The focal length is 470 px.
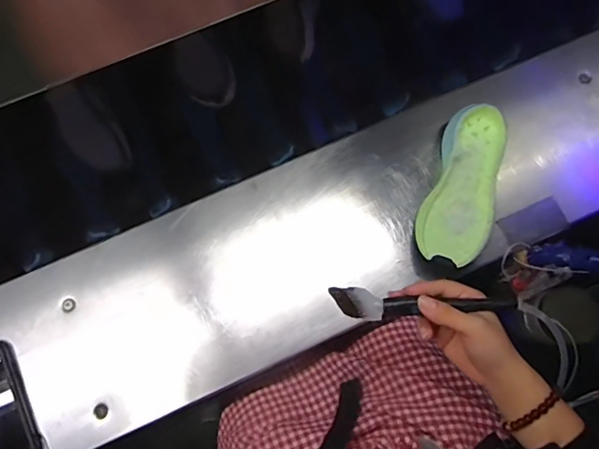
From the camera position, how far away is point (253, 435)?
58.5 centimetres

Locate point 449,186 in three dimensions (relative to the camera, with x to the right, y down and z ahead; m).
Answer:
(0.196, -0.050, 0.613)

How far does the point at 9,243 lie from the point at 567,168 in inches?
31.37

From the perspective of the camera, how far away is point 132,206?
0.686 metres

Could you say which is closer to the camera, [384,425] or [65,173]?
[384,425]

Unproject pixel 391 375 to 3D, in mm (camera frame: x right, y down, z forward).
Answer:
(116, 189, 587)

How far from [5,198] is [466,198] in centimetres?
65.7

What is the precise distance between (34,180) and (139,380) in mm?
344

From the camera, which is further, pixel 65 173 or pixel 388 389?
pixel 65 173

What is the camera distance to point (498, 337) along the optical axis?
420 millimetres

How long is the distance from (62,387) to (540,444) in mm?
528

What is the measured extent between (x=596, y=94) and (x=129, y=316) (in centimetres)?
71.7

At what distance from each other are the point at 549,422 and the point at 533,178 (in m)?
0.333

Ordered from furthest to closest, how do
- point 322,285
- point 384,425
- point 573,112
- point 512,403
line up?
point 573,112 > point 322,285 > point 384,425 > point 512,403

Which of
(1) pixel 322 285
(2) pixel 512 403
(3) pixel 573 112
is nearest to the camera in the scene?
(2) pixel 512 403

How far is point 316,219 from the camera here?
0.620 meters

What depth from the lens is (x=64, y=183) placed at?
27.32 inches

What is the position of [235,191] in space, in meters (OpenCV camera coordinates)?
(-0.086, -0.044, 0.625)

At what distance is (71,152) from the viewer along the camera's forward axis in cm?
69.3

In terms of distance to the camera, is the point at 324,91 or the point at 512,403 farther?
the point at 324,91

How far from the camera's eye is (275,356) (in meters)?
0.591

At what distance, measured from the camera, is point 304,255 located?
60.4 centimetres

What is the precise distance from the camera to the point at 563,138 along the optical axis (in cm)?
64.7
